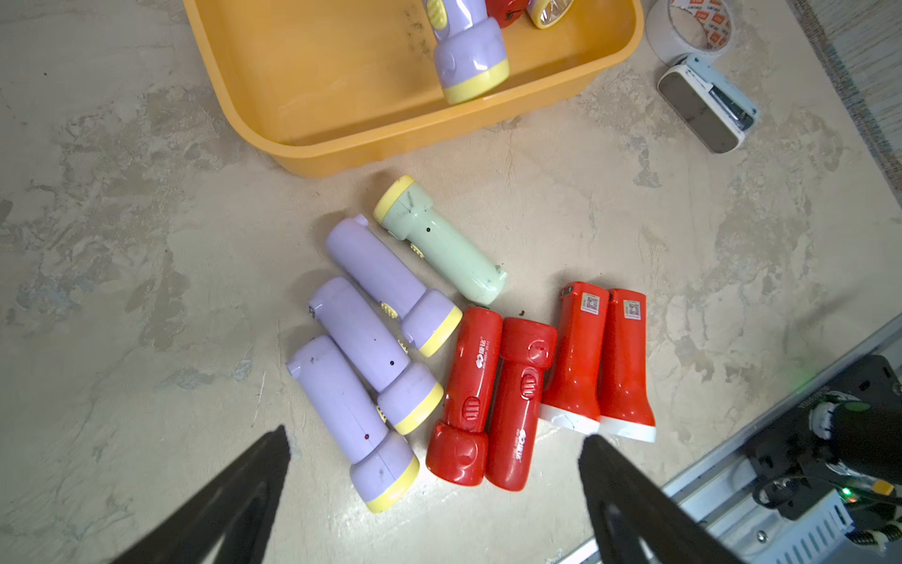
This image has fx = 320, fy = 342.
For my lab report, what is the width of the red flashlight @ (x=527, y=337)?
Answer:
3.4 centimetres
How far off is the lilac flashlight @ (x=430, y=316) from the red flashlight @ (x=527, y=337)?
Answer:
7.8 centimetres
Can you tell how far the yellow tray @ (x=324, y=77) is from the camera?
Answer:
29.3 centimetres
